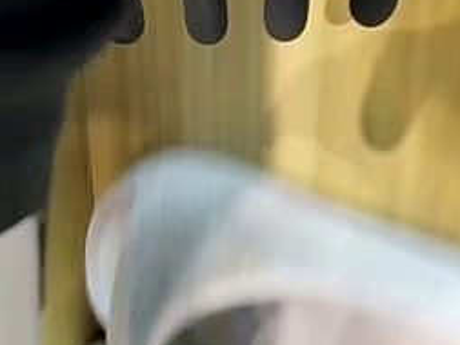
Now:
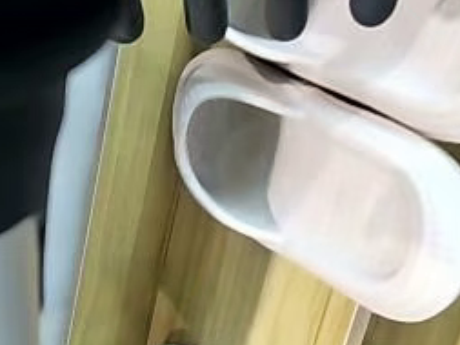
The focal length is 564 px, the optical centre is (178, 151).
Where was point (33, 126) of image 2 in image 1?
on the gripper
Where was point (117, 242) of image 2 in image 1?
out of view
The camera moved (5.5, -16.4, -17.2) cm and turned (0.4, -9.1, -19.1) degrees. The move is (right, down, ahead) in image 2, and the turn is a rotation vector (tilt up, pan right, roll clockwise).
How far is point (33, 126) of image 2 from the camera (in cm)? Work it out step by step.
Same point in image 1: it moves with the camera, so can't triangulate
Depth by eye ≈ 5.6 cm
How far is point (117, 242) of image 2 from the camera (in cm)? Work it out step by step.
Same point in image 1: out of view, so can't triangulate
Depth by eye ≈ 39.0 cm
